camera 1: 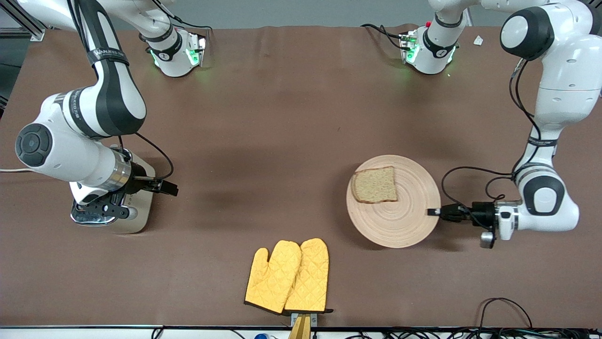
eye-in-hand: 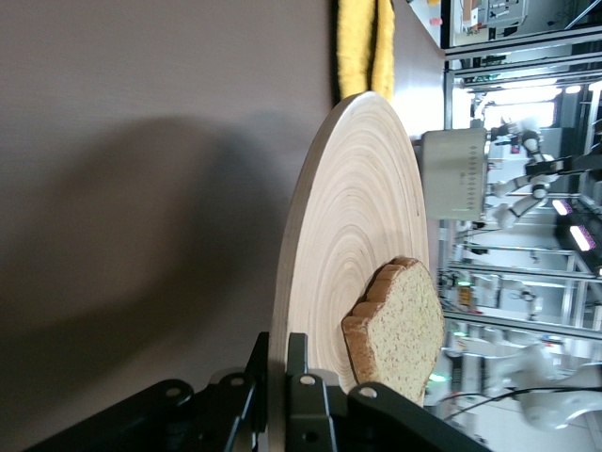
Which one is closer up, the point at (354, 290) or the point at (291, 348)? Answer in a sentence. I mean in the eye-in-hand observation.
I'd say the point at (291, 348).
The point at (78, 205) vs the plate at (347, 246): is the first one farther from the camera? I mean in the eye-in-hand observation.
nope
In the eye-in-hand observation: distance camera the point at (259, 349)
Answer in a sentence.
I'd estimate 0.145 metres.
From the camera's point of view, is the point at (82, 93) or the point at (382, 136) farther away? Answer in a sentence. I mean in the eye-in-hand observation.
The point at (382, 136) is further away.
